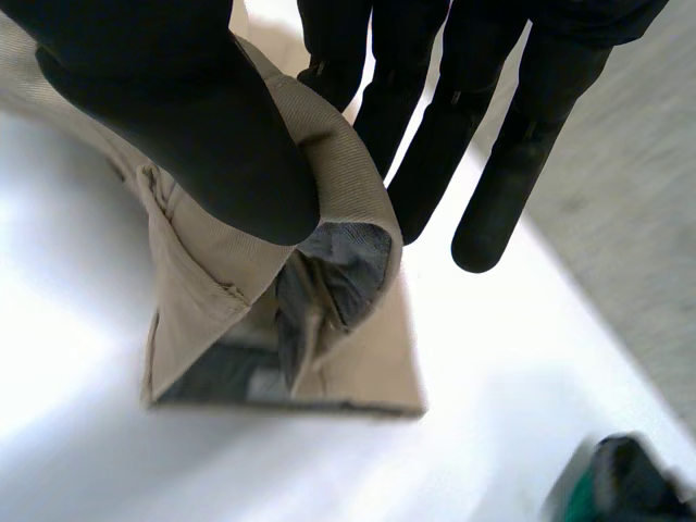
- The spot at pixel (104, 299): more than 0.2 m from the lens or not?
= Yes.
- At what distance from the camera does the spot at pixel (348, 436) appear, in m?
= 0.305
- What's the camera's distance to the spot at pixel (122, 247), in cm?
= 28.5
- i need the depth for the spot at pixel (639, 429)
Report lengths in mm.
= 538
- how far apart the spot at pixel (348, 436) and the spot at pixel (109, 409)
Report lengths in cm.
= 15.7
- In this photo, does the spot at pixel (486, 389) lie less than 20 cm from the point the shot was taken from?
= No.
